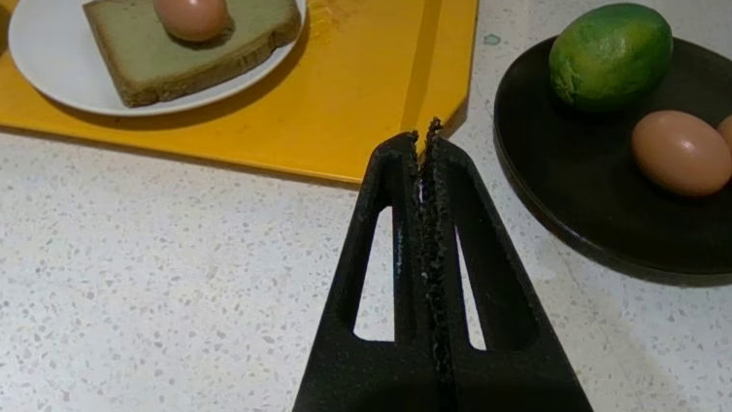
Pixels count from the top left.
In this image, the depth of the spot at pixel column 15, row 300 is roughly 33 cm.
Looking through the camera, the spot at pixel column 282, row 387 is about 31 cm away.
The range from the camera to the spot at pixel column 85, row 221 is 36 cm.
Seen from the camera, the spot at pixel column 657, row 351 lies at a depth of 33 cm.
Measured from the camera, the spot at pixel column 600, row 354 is 33 cm away.
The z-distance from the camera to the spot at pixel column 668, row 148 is 36 cm.
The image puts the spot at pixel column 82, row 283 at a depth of 34 cm.
